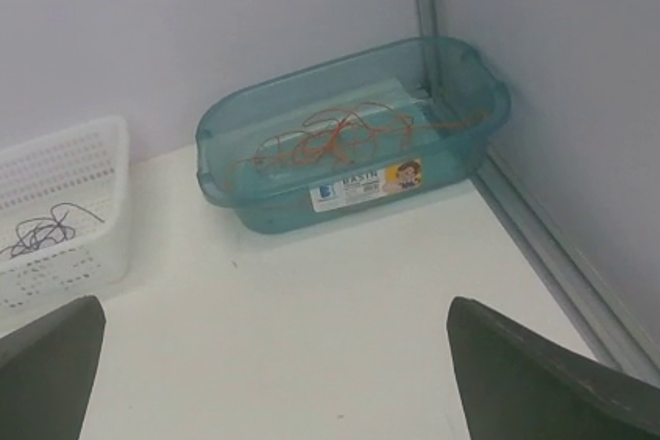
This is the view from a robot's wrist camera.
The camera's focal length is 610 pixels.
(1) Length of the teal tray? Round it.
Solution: 37 centimetres
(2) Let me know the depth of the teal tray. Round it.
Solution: 84 centimetres
